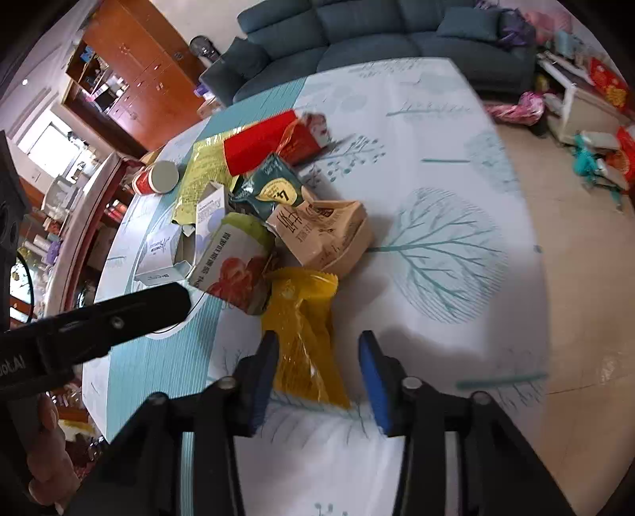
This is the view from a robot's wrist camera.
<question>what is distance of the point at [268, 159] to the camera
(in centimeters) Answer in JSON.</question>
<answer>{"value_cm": 17.7}</answer>
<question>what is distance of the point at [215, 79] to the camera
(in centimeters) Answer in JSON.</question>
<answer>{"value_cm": 107.2}</answer>
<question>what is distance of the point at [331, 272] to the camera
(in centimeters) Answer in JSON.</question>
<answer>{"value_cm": 14.1}</answer>
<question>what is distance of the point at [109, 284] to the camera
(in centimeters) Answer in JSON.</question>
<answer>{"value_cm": 32.0}</answer>
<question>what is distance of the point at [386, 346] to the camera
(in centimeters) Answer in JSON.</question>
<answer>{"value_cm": 13.4}</answer>
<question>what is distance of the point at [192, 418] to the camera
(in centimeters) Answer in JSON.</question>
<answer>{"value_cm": 6.6}</answer>
